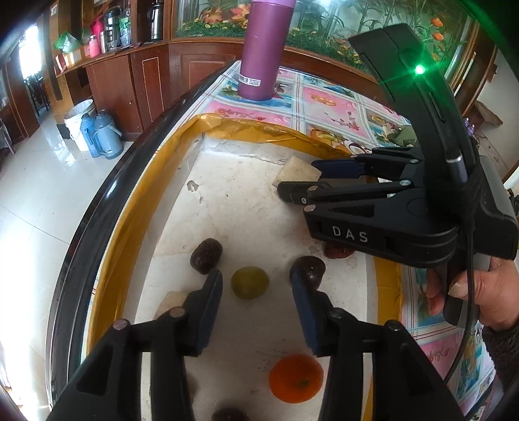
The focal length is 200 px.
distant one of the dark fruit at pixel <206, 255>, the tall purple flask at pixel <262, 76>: tall purple flask
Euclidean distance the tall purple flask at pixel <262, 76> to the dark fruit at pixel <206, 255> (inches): 11
